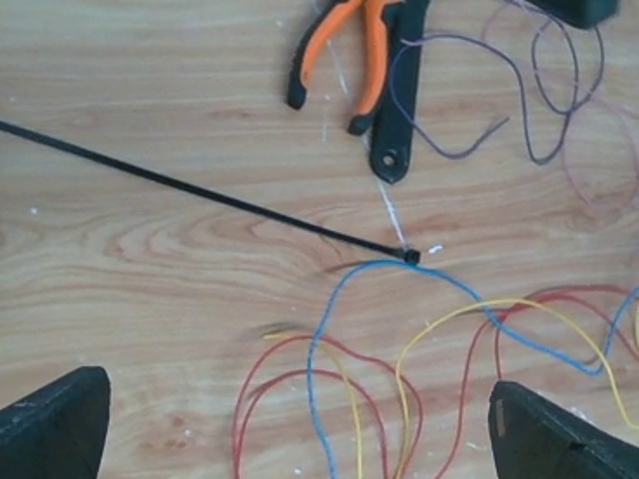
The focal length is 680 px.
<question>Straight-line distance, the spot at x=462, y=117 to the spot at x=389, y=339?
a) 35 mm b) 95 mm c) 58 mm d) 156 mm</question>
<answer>d</answer>
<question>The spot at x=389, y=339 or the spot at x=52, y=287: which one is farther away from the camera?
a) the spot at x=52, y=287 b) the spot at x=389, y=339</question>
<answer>b</answer>
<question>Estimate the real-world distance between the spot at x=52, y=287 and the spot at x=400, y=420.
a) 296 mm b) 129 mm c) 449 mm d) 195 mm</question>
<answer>d</answer>
